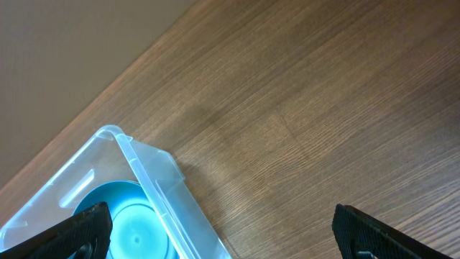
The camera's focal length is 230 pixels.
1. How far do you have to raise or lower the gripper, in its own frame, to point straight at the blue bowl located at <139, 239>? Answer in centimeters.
down by 25.0 centimeters
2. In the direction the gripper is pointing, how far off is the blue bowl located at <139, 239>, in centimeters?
around 19.5 centimeters
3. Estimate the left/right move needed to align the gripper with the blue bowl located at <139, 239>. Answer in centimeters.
left by 14.5 centimeters
